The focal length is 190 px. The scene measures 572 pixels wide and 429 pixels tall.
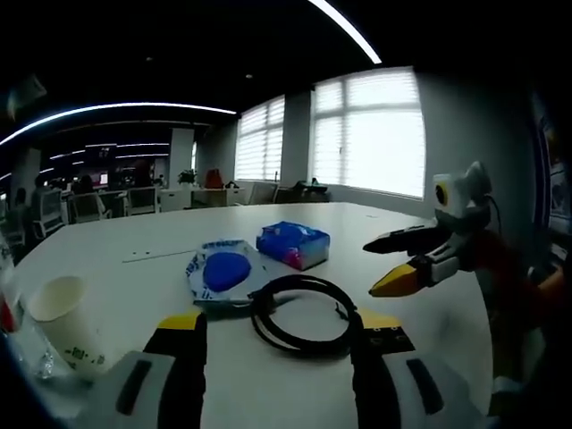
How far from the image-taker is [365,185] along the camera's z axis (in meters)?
2.306

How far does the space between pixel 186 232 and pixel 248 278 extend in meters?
0.355

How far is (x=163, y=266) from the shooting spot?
0.990 ft

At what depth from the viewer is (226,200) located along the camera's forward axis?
9.554 feet

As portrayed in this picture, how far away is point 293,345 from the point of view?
15.7 centimetres

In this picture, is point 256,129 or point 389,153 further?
point 256,129

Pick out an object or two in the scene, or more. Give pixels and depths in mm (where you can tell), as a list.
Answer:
- white worktop [438, 326]
- blue-printed packet [223, 271]: 267 mm
- paper cup [61, 320]
- coiled black cable [301, 315]

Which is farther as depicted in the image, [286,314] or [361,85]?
[361,85]

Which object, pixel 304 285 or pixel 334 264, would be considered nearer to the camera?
pixel 304 285

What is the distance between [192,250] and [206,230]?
0.598 ft

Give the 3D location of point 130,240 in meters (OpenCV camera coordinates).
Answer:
(-0.428, 0.044, 0.392)

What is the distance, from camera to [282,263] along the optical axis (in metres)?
0.371

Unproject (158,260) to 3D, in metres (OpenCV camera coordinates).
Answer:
(-0.259, 0.073, 0.322)

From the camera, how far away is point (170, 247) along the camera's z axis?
0.396m

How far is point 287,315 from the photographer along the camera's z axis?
0.722 feet

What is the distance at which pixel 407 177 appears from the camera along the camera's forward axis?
1.877 m

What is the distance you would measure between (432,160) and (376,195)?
0.872 meters

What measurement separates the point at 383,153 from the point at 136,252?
2.553m
